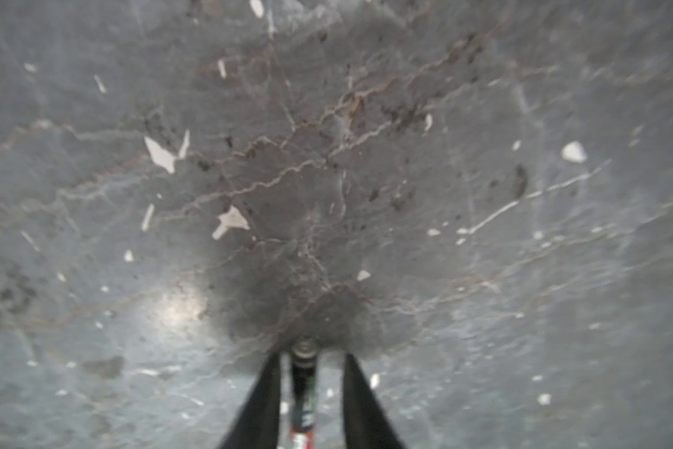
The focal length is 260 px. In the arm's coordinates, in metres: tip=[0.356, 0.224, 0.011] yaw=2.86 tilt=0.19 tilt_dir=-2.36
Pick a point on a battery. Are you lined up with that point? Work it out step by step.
Battery: pixel (303, 354)
Going straight down, the gripper lands at: (309, 364)
Offset right in the picture ≈ -0.001 m
Offset up in the picture ≈ 0.005 m
Picture right, in the arm's axes = (cos(yaw), sin(yaw)) = (cos(2.86), sin(2.86)) = (-0.961, 0.278)
Picture up, in the arm's axes = (-sin(yaw), cos(yaw)) = (-0.278, -0.961)
Move = offset right * picture right + offset up * picture up = -0.001 * (-0.961, 0.278) + 0.005 * (-0.278, -0.961) = (0.000, -0.005) m
Target = tip + move = (0.356, 0.224) + (0.000, -0.005) = (0.356, 0.219) m
Length of the move = sqrt(0.000^2 + (-0.005)^2) = 0.005 m
Lined up (within 0.02 m)? 0.005 < 0.02, so yes
